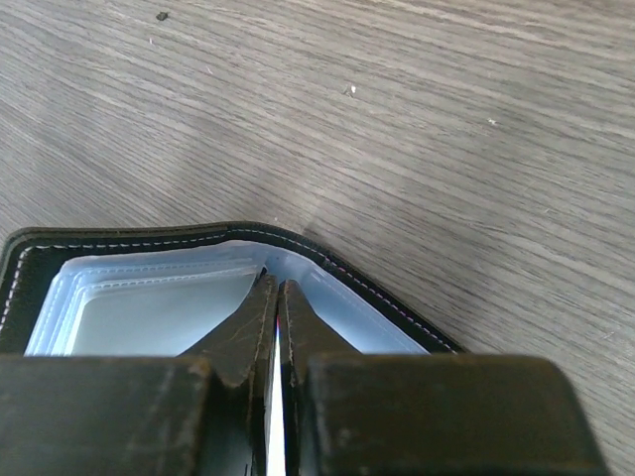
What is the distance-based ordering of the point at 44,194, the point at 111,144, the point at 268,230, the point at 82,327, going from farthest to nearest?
the point at 44,194, the point at 111,144, the point at 268,230, the point at 82,327

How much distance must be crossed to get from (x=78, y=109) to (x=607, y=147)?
0.213 metres

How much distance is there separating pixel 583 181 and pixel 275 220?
0.096 metres

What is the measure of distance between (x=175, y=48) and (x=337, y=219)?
100 mm

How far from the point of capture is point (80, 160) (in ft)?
0.667

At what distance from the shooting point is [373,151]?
0.142 meters

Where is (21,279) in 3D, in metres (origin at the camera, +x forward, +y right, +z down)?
(0.085, -0.062, 0.009)

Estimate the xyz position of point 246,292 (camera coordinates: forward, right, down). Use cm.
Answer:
(14.7, -2.5, 1.9)

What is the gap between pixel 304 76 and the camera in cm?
15.0

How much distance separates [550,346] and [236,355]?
0.094 m

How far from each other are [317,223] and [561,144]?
77mm

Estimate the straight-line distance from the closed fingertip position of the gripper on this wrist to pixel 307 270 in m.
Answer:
0.012

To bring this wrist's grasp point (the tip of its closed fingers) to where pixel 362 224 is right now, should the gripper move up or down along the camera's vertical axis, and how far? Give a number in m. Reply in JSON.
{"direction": "up", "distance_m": 0.022}

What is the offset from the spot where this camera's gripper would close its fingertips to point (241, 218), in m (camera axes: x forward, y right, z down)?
(0.017, -0.015, -0.025)

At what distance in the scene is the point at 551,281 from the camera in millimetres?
125

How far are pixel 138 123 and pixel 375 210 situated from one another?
115 mm

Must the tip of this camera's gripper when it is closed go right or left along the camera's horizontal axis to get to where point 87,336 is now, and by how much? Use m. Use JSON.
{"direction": "left", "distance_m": 0.045}

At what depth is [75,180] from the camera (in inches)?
8.13

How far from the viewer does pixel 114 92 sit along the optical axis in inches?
7.45

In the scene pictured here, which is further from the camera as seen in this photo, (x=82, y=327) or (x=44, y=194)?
(x=44, y=194)

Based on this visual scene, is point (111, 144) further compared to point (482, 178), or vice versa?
point (111, 144)

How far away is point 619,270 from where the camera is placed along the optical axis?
0.387 feet

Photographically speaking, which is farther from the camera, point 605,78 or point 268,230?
point 268,230

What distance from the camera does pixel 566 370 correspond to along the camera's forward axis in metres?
0.125

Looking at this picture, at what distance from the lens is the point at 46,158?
0.215m

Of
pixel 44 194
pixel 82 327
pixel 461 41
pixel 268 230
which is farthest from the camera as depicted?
pixel 44 194

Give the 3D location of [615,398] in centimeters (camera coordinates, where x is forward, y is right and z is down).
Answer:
(12.1, 8.0, 4.3)
